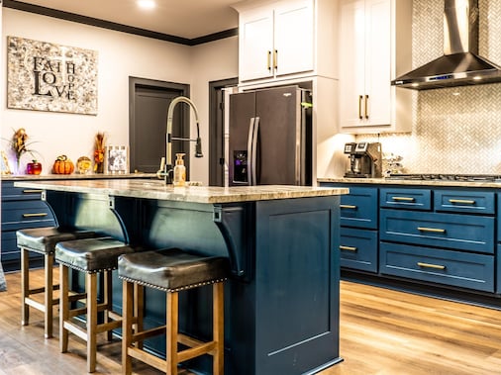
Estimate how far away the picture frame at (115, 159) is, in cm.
604.3
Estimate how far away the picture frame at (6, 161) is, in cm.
511.7
